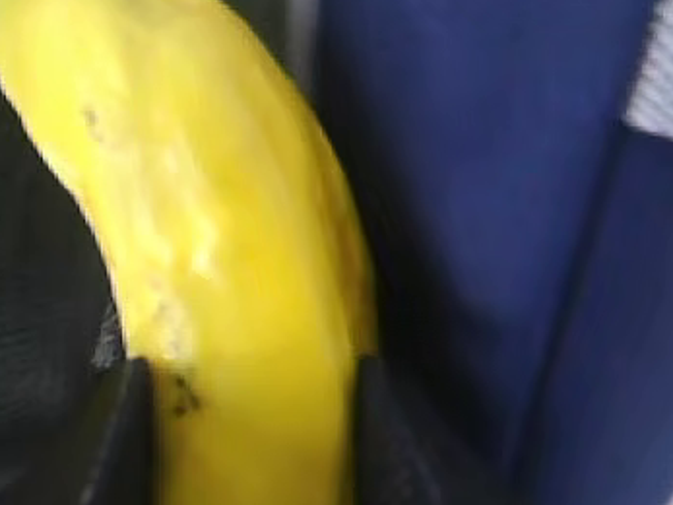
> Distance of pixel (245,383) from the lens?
Roughly 103 millimetres.
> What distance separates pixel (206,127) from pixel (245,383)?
roughly 29 millimetres
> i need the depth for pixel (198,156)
About 106 millimetres from the camera.
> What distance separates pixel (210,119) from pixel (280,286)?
I'd say 21 millimetres.
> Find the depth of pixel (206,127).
Maybe 107 millimetres.
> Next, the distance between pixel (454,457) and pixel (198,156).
~43 millimetres
